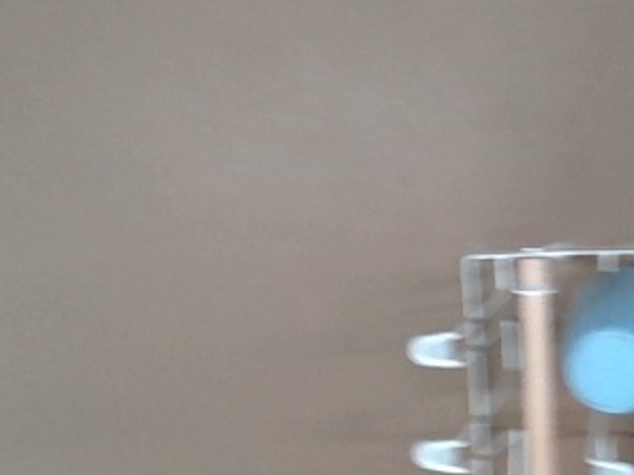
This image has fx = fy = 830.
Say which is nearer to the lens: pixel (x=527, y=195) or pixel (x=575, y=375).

pixel (x=575, y=375)

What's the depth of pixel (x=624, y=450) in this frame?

around 23.7 in

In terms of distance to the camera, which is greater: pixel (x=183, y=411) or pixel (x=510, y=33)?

pixel (x=183, y=411)

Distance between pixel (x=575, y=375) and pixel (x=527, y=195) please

around 7.5 in

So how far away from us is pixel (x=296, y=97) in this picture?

around 26.5 in

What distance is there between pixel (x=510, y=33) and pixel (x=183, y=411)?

around 16.3 in

